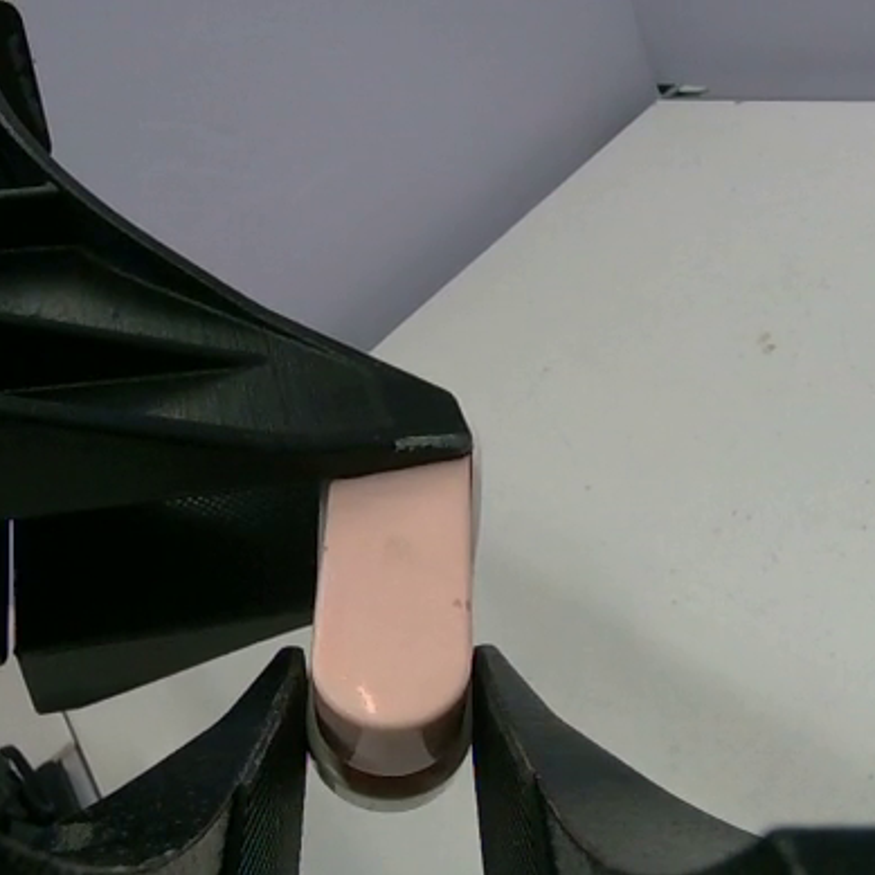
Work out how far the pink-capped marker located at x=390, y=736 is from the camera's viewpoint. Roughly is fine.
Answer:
12 cm.
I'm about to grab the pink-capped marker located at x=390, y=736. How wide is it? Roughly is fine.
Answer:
2 cm.
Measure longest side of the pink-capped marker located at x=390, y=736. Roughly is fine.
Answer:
5 cm.
